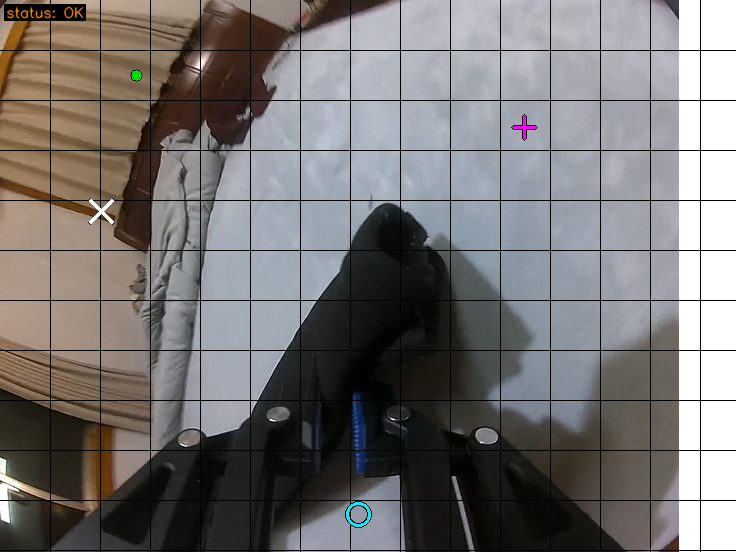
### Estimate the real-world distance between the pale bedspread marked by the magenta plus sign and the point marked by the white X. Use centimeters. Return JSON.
{"value_cm": 235.1}

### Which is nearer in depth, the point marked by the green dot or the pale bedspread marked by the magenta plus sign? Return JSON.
{"value": "pale bedspread marked by the magenta plus sign"}

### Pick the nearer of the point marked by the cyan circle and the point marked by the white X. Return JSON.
{"value": "point marked by the cyan circle"}

